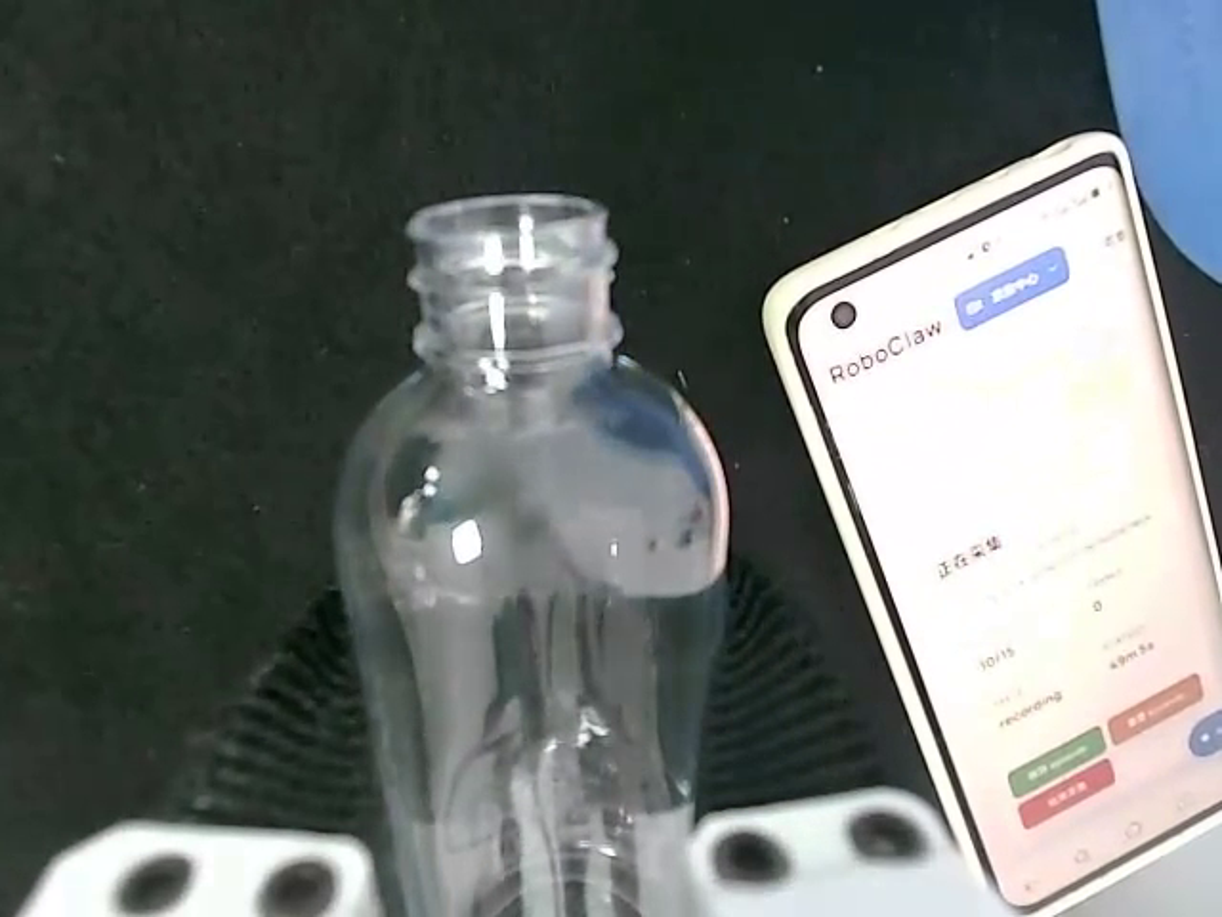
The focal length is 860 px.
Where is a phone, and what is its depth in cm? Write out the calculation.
Position in the image: (972, 533)
Edge pixels: (868, 598), (1199, 474)
Apparent span = √((1199 − 868)² + (598 − 474)²) = 353 px
Actual span ≈ 7.4 cm
Distance = focal length × actual span / apparent span = 860 × 7.4 / 353 = 18.0 cm
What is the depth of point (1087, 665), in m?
0.19
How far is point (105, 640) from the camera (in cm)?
15.6
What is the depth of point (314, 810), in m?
0.08
